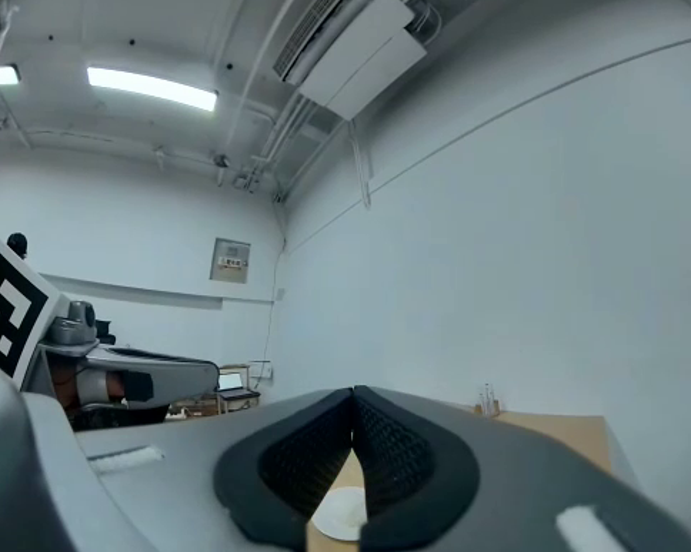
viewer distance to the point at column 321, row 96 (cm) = 129.0
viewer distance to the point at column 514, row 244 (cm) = 71.7
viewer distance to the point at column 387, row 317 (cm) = 119.1
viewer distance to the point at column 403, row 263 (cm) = 116.2
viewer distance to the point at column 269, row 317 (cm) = 239.9
